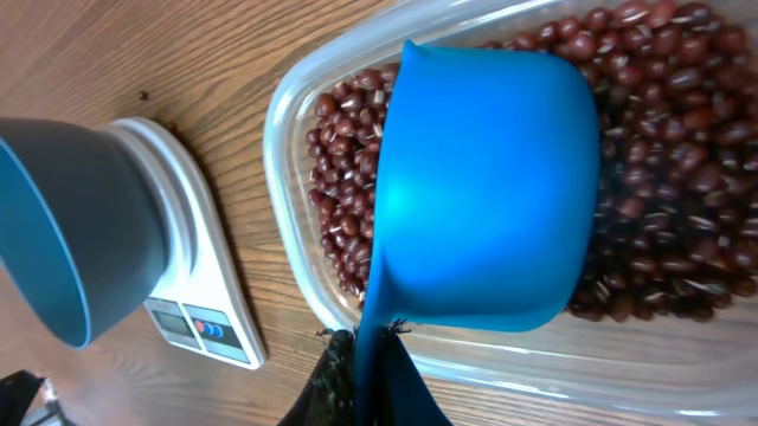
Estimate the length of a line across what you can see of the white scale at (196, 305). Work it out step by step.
Actual size: about 21.6 cm
Opposite edges: (132, 117), (214, 357)
Apparent size = sqrt((214 - 132)^2 + (357 - 117)^2) = 254 px
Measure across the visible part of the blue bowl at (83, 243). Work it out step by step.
Actual size: about 15.2 cm
Opposite edges: (83, 128), (83, 347)
Apparent size = 347 - 128 = 219 px
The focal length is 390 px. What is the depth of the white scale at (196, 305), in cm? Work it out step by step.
Distance = focal length * actual size / apparent size = 390 * 21.6 / 254 = 33.2 cm
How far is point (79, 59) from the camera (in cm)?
34.8
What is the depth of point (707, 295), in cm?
10.3
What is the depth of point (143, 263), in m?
0.257
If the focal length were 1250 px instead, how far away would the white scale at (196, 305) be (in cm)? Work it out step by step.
Distance = focal length * actual size / apparent size = 1250 * 21.6 / 254 = 106.3 cm
